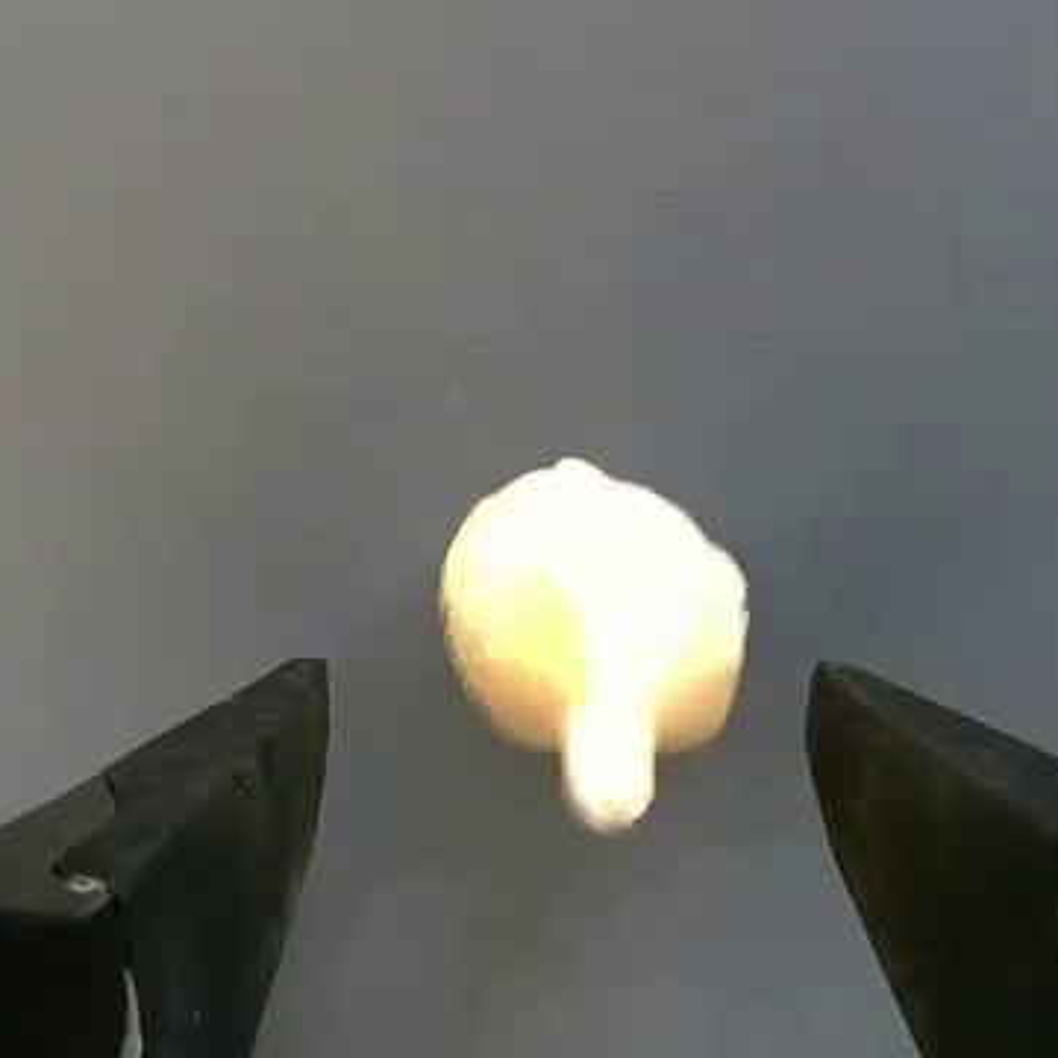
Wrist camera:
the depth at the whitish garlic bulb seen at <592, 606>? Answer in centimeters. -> About 9.7 centimeters.
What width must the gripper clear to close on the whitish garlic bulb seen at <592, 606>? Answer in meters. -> It measures about 0.036 meters.
